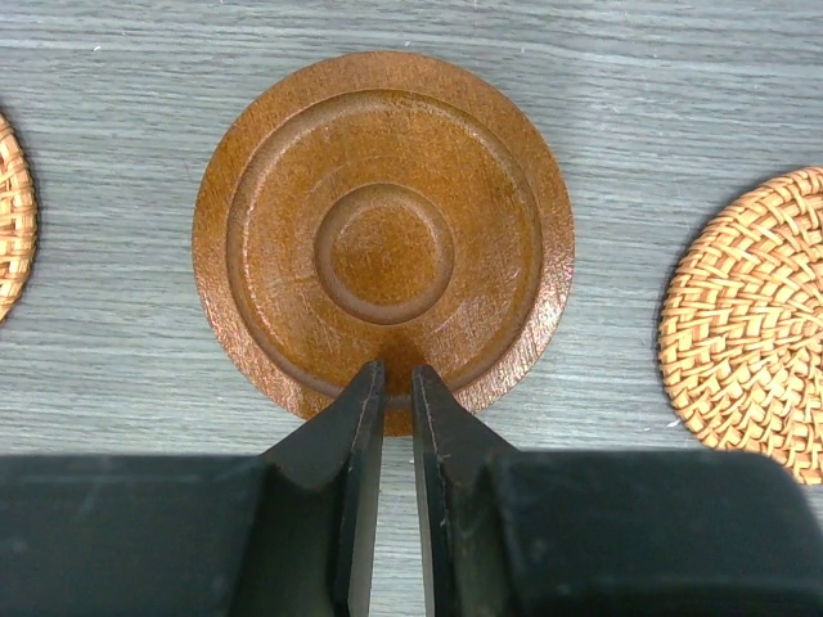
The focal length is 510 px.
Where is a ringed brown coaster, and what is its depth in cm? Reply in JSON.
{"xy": [383, 212], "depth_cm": 14.8}
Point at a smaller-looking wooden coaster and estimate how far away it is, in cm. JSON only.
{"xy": [18, 211], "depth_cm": 14.8}
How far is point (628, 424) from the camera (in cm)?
16.4
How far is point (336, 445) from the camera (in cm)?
8.6
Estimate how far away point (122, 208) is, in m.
0.15
